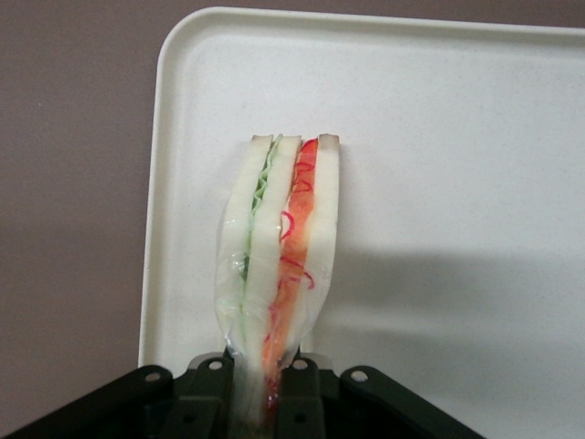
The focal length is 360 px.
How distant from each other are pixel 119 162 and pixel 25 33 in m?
0.10

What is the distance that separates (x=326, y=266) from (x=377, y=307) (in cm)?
8.2

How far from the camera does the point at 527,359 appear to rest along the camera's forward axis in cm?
20.0

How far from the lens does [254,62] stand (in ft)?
0.66

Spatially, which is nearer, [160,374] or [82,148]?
[160,374]

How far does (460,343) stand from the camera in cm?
20.3

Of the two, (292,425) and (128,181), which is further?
(128,181)

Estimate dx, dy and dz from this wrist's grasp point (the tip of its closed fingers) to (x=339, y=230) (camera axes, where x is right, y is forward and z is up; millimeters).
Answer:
(38, 41, 49)

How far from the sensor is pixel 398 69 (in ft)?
0.64

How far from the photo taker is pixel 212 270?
21.5 cm

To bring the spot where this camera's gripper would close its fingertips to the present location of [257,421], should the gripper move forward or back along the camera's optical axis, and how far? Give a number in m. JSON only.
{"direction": "back", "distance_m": 0.046}

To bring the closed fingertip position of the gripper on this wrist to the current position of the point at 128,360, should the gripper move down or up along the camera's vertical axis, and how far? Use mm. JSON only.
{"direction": "down", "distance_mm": 36}

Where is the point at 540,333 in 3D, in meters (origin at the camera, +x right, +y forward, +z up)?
(0.138, 0.198, -0.061)

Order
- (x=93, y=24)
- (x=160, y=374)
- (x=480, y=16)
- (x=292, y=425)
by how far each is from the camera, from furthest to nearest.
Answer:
1. (x=93, y=24)
2. (x=480, y=16)
3. (x=160, y=374)
4. (x=292, y=425)

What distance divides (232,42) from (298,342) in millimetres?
168

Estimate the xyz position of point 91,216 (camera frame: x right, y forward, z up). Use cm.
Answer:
(-12.8, 22.2, 0.5)

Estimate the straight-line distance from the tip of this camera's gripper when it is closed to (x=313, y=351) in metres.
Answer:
0.06

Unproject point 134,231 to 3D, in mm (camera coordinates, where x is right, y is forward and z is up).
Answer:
(-100, 220, -5)

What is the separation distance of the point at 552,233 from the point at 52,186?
29.8 centimetres

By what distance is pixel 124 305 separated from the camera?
225mm

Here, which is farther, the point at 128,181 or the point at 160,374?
the point at 128,181

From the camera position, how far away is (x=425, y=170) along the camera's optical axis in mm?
198

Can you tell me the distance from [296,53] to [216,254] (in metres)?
0.12

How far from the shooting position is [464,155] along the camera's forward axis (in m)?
0.20

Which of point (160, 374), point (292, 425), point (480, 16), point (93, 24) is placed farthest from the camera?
point (93, 24)

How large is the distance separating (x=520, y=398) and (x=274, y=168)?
0.19 metres

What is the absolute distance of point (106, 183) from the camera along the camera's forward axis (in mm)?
219
